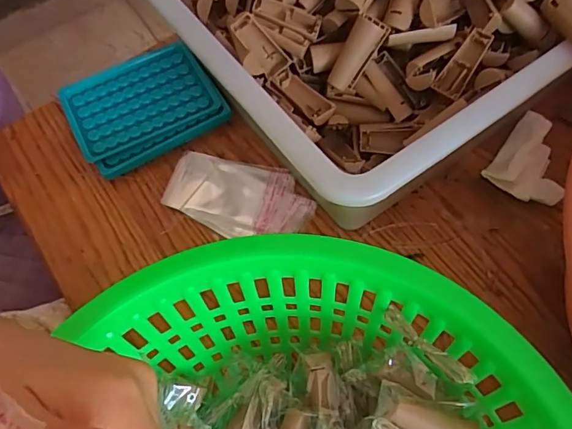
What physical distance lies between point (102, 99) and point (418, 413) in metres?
0.396

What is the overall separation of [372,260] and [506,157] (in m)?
0.211

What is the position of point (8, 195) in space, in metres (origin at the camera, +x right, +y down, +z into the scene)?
(-0.256, -0.017, 0.454)

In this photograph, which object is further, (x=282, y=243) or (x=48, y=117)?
(x=48, y=117)

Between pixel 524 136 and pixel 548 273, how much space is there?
119mm

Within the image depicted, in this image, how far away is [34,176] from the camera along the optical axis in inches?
18.03

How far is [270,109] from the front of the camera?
1.064 ft

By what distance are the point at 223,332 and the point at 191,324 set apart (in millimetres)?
28

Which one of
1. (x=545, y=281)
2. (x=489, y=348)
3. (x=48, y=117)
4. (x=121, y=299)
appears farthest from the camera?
(x=48, y=117)

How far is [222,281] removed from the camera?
0.291m

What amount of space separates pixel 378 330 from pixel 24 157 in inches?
14.74

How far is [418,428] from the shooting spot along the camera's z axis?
25.4cm

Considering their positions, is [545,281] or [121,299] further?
[545,281]

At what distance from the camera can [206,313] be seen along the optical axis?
310 millimetres

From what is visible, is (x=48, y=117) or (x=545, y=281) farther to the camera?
(x=48, y=117)

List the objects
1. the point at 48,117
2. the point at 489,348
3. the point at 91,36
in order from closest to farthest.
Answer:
the point at 489,348, the point at 48,117, the point at 91,36

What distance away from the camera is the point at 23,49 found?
4.436 feet

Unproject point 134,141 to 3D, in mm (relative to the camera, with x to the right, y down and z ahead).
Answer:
(-139, -67, 448)

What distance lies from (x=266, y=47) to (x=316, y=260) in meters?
0.163

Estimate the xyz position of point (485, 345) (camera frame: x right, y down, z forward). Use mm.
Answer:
(108, 71, 251)

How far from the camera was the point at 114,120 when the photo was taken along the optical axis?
0.459 meters

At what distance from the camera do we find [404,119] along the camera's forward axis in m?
0.347

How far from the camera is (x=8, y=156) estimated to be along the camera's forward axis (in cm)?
47.4
